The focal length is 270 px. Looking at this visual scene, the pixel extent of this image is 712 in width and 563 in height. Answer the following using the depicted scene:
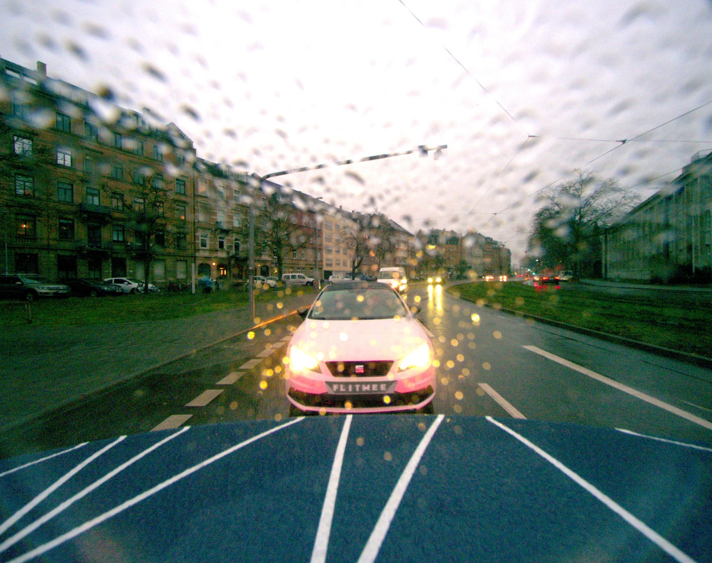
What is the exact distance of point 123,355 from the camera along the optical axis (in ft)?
19.0

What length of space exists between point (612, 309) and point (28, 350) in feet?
59.9

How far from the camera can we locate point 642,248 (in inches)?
1800

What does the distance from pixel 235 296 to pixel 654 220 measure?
59.8 meters

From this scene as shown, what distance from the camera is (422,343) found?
3.53 meters

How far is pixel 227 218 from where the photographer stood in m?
39.5

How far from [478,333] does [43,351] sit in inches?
414

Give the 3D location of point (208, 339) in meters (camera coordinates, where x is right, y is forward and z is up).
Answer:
(-4.18, 7.57, -1.61)

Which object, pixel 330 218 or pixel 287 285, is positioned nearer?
pixel 287 285

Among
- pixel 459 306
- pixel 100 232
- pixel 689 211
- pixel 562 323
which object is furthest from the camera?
pixel 689 211

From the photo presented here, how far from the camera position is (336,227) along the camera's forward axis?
62.0 m

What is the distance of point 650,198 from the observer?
134 feet

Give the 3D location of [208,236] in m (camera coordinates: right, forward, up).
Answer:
(-20.56, 37.28, 6.32)

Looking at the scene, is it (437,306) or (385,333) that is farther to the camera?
(437,306)

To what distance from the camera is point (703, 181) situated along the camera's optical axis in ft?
94.9

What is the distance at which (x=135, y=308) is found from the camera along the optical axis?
13.2m

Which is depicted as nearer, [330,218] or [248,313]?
[248,313]

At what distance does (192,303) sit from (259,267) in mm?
29235

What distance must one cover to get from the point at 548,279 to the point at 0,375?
144 ft

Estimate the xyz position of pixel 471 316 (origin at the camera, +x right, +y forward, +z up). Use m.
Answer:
(4.38, 10.39, -1.33)

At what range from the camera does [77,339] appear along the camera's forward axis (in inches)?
272

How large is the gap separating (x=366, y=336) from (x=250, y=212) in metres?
8.31

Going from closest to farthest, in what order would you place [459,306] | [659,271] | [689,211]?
1. [459,306]
2. [659,271]
3. [689,211]
